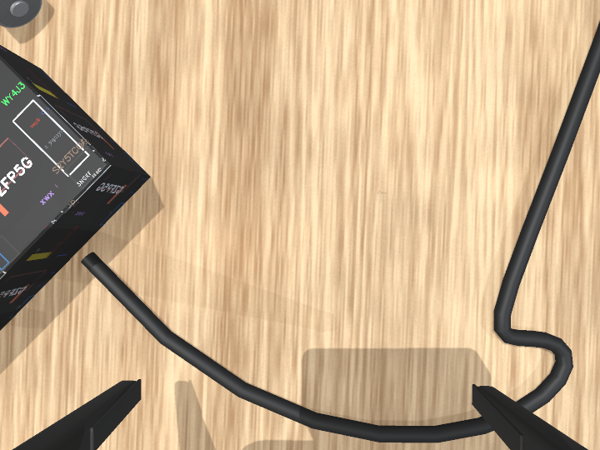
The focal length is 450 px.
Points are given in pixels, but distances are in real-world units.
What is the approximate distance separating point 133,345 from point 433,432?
131mm

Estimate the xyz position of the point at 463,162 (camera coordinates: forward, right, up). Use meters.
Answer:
(0.189, 0.069, 0.027)

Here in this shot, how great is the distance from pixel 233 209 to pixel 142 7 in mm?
94

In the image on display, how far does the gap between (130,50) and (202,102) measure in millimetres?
38

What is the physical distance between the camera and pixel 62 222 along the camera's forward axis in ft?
0.51

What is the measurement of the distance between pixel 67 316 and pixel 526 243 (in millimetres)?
195

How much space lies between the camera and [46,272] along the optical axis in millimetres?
181

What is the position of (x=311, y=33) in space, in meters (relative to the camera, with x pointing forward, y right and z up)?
(0.190, 0.005, 0.081)

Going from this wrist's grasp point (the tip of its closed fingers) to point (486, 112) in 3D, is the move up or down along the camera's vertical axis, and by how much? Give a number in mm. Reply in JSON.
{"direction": "up", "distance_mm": 103}

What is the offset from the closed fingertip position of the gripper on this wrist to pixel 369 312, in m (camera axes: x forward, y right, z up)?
(0.041, 0.028, 0.018)

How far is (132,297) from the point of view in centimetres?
18.6

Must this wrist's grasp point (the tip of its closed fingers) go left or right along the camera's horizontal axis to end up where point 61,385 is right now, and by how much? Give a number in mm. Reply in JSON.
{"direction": "left", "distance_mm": 104}

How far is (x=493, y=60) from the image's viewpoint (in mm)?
189

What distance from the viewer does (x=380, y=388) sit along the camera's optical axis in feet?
0.62

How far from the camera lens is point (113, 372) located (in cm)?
19.1

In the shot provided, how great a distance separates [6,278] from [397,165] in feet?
0.51

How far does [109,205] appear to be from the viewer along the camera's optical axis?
17.8 centimetres

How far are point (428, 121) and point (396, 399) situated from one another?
11.9 cm

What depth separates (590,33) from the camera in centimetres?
18.8

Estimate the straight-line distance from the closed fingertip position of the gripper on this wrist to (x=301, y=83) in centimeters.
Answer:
12.3

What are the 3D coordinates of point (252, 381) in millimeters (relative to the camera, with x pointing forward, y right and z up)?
(191, -20, -67)

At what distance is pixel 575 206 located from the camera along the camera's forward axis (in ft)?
0.62
